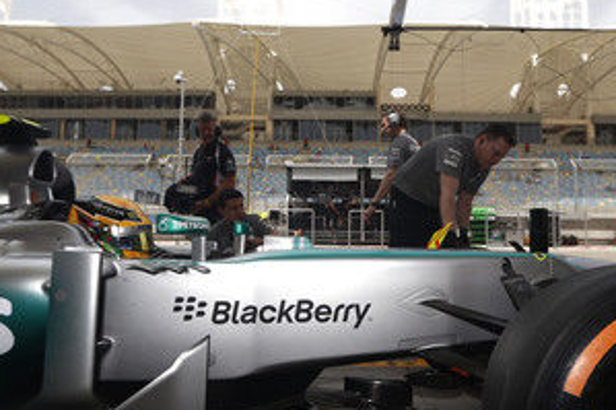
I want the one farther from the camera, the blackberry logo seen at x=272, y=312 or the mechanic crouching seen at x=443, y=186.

mechanic crouching

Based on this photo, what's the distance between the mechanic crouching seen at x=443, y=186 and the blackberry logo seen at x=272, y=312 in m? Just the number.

1.84

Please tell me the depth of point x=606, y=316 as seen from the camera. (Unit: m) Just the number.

1.18

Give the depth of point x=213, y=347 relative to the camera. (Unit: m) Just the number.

1.47

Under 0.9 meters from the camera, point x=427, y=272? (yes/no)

no

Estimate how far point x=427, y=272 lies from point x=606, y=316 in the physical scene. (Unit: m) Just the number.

0.48

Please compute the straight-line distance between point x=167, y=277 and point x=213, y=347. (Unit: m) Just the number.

0.20

